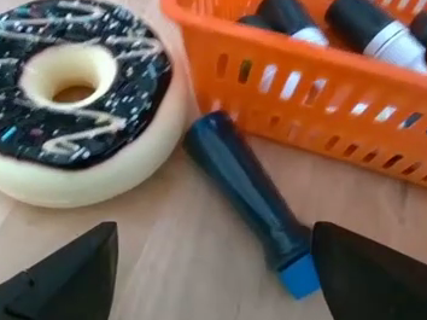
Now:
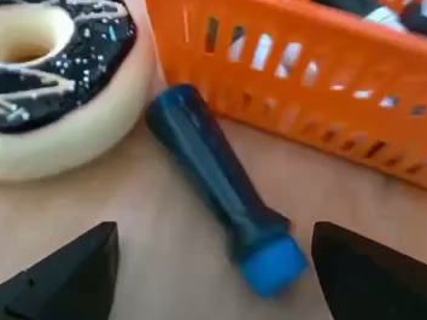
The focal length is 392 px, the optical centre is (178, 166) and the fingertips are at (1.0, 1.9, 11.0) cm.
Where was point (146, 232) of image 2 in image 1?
[191, 245]
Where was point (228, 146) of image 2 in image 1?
[258, 166]
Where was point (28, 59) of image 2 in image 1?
[80, 97]
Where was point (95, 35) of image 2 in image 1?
[138, 74]
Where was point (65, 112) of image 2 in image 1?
[119, 149]
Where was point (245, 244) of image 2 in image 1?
[281, 253]
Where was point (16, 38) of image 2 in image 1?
[63, 74]
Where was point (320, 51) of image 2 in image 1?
[339, 86]
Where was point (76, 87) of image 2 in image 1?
[126, 125]
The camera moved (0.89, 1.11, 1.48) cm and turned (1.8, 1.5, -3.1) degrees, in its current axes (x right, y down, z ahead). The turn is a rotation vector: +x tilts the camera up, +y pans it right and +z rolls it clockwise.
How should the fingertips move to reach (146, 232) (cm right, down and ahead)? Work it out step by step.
In image 1: (191, 245)
Lens distortion: small
Without the rotation = (191, 245) rotated by (-1.8, -1.5, 3.1) degrees = (176, 258)
Disparity in x = 176 - 146 = 30 px
Pixels from centre = 176 - 178 = -2 px
Depth = (focal length * move right - pixels from centre * move ahead) / disparity = (392 * 0.89 - (-2) * 1.48) / 30 = (348.88 - (-2.96)) / 30 = 351.84 / 30 = 11.7 cm
Right of the camera = (x - centre x) * depth / focal length = (146 - 178) * 11.7 / 392 = -1.0 cm
Down from the camera = (y - centre y) * depth / focal length = (232 - 166) * 11.7 / 392 = 2.0 cm
From the fingertips = (right, down, depth) - fingertips = (-1.0, 2.0, 11.7) - (1.0, 1.9, 11.0) = (-2.0, 0.1, 0.7) cm
If I closed now, would that point be between the fingertips? maybe
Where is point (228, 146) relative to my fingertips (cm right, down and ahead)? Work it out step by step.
In image 1: (258, 166)
Lens distortion: small
Without the rotation = (258, 166) rotated by (-1.8, -1.5, 3.1) degrees = (247, 182)
Disparity in y = 182 - 146 = 36 px
Pixels from centre = 182 - 166 = 16 px
Depth = (focal length * move down - pixels from centre * move ahead) / disparity = (392 * 1.11 - 16 * 1.48) / 36 = (435.12 - 23.68) / 36 = 411.44 / 36 = 11.4 cm
Right of the camera = (x - centre x) * depth / focal length = (228 - 178) * 11.4 / 392 = 1.5 cm
Down from the camera = (y - centre y) * depth / focal length = (146 - 166) * 11.4 / 392 = -0.6 cm
From the fingertips = (right, down, depth) - fingertips = (1.5, -0.6, 11.4) - (1.0, 1.9, 11.0) = (0.5, -2.5, 0.4) cm
If I closed now, would that point be between the fingertips? no
